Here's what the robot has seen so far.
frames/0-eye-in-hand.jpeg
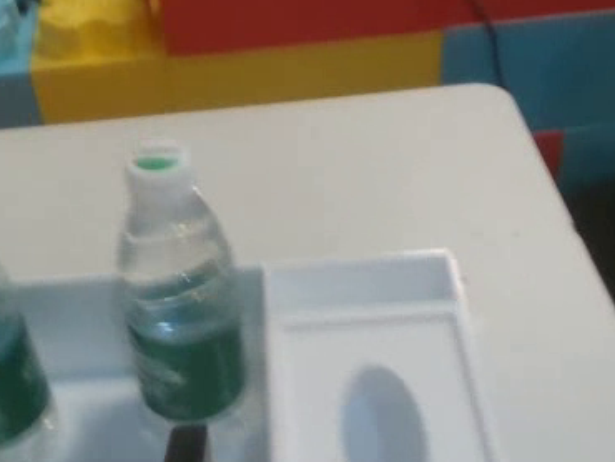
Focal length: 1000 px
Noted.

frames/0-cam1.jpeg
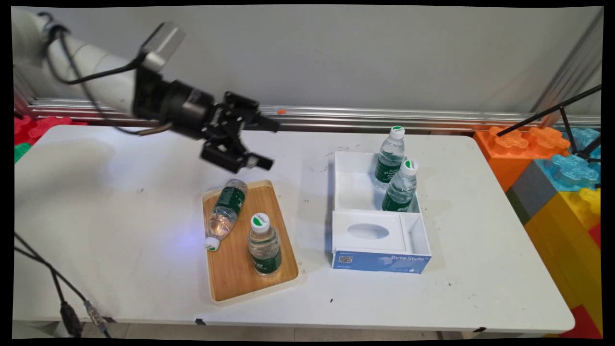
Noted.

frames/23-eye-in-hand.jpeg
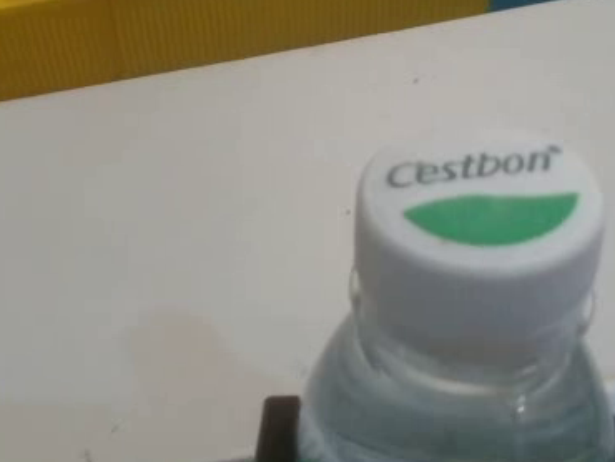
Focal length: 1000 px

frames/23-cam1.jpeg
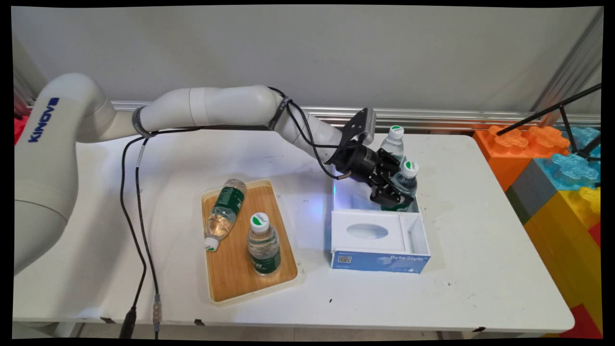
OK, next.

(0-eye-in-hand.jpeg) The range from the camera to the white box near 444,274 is 22.3 inches.
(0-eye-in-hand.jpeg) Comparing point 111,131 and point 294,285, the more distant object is point 111,131.
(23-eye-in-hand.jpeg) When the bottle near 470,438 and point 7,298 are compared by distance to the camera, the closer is the bottle near 470,438.
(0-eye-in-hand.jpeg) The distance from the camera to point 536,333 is 24.8 inches.
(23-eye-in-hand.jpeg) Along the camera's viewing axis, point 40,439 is 13.0 inches out.
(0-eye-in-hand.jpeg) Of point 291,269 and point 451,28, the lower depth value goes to point 291,269.
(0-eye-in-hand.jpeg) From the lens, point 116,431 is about 22.7 inches away.
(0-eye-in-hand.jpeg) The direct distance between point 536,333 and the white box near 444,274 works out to 3.9 inches.
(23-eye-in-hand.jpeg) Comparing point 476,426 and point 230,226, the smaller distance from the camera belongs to point 476,426.
